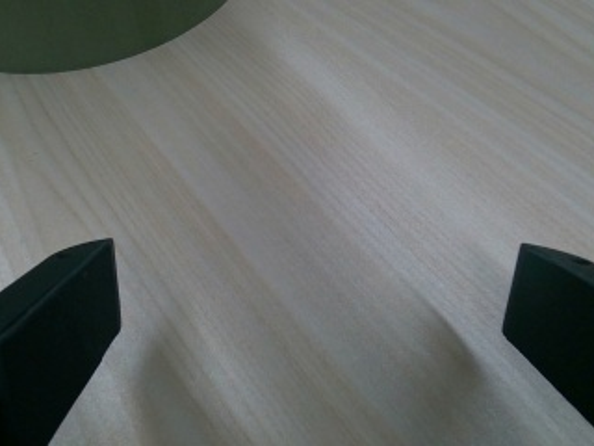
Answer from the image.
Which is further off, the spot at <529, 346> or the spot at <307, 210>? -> the spot at <307, 210>
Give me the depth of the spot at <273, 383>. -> 108 mm
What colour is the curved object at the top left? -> The curved object at the top left is dark green.
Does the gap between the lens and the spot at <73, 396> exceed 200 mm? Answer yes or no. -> no
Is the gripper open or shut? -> It's open.
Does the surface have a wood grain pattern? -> Yes, it does.
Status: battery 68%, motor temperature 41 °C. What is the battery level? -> 68%.
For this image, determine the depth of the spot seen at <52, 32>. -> 136 mm
